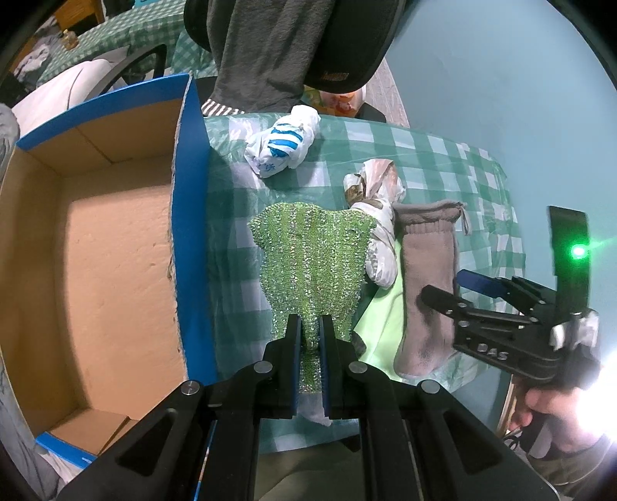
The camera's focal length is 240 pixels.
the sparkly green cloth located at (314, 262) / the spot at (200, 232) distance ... 11.8 cm
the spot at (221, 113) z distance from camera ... 43.1 cm
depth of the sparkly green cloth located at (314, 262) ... 12.1 cm
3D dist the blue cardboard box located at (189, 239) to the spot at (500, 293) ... 26.9 cm
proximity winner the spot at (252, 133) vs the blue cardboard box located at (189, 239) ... the blue cardboard box located at (189, 239)
